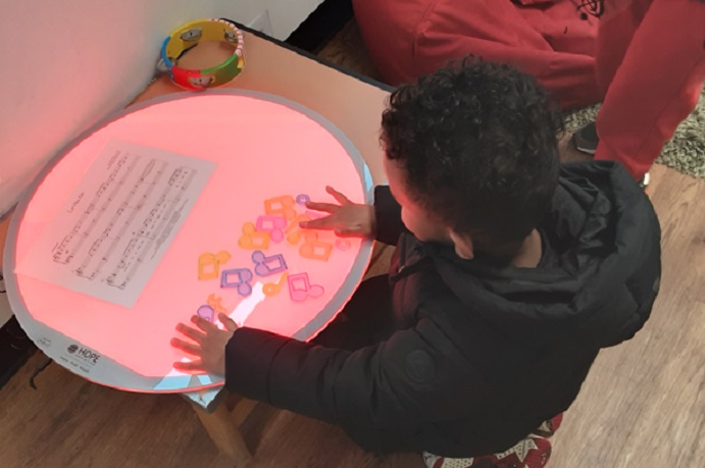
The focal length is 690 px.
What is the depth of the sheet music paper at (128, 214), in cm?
103.7
